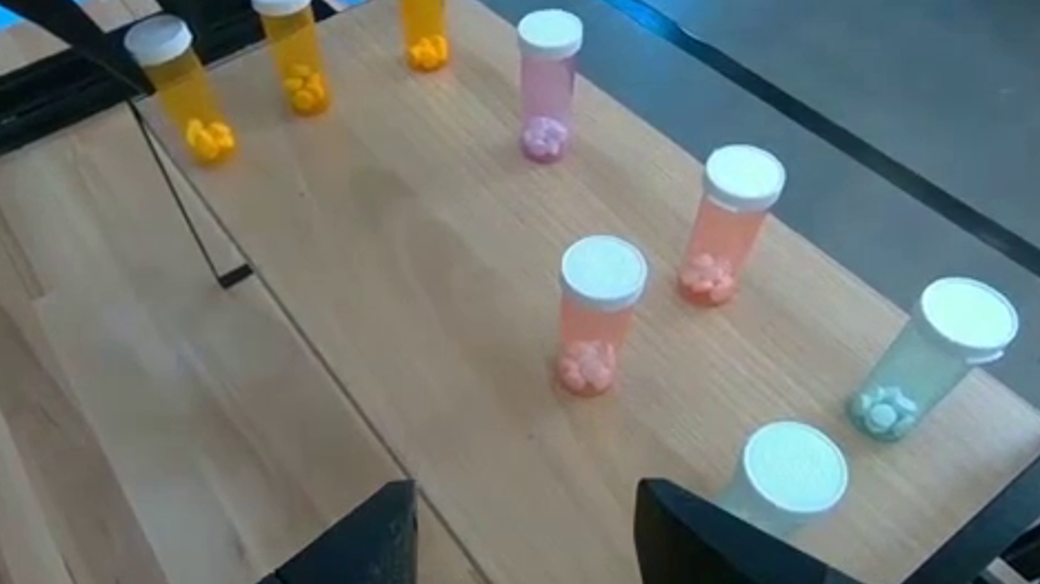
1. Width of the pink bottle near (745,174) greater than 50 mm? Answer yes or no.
No
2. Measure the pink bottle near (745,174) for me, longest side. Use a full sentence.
The overall length of the pink bottle near (745,174) works out to 64 mm.
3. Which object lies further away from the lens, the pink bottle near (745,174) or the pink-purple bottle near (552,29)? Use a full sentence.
Between the pink-purple bottle near (552,29) and the pink bottle near (745,174), the one that lies farther from the camera is the pink-purple bottle.
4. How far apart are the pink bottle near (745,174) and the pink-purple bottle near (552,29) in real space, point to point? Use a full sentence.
The 3D distance between the pink bottle near (745,174) and the pink-purple bottle near (552,29) comes to 106 mm.
